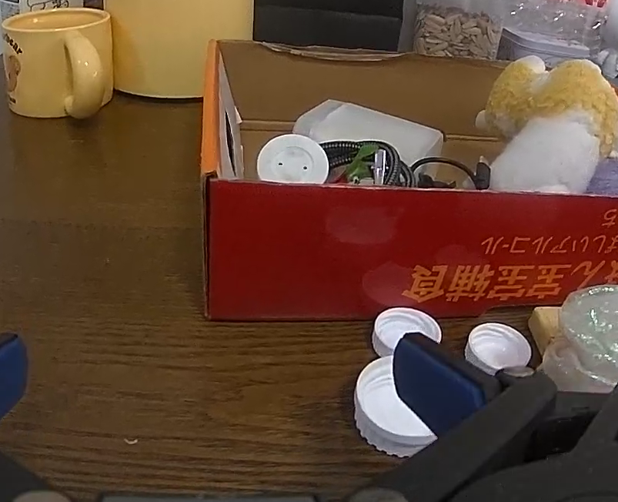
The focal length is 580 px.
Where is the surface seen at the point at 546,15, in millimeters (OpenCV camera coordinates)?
(320, -292, 657)

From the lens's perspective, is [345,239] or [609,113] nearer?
[345,239]

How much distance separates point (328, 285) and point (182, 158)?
186 mm

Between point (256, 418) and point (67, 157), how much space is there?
0.254 metres

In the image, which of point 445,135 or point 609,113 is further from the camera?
point 445,135

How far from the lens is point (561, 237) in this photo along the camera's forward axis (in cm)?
24.8

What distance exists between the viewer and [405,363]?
0.140 m

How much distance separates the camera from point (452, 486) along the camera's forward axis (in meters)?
0.069

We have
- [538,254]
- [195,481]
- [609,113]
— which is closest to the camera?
[195,481]

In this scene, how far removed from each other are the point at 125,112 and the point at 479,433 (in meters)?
0.433

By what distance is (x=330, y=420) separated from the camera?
0.705ft

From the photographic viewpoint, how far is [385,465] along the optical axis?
20.0 cm

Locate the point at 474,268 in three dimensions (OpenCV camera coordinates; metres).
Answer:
(0.074, 0.009, 0.251)

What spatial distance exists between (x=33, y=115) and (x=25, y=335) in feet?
0.877

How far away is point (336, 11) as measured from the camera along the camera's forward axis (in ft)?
1.924

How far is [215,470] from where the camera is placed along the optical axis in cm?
18.9

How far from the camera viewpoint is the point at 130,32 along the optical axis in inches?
17.67

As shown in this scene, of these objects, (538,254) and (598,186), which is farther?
(598,186)

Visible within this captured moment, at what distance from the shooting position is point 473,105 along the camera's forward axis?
0.451 metres

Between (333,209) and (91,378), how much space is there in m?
0.118

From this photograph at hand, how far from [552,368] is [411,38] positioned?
0.515 metres

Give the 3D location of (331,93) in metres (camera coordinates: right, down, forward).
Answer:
(0.019, -0.119, 0.428)

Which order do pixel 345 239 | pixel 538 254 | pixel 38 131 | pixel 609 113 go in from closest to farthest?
1. pixel 345 239
2. pixel 538 254
3. pixel 609 113
4. pixel 38 131
